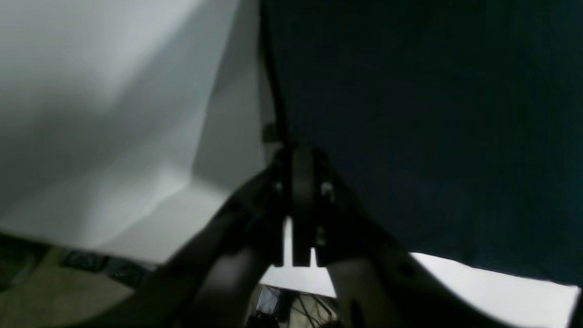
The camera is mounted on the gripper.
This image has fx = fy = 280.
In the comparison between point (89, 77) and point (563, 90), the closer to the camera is point (89, 77).
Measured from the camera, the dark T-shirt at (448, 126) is 6.6 in away.
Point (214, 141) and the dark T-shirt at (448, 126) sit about 5.6 in from each other.
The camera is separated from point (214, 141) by 6.5 in.
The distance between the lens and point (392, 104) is 6.5 in.
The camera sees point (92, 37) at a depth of 5.9 in.
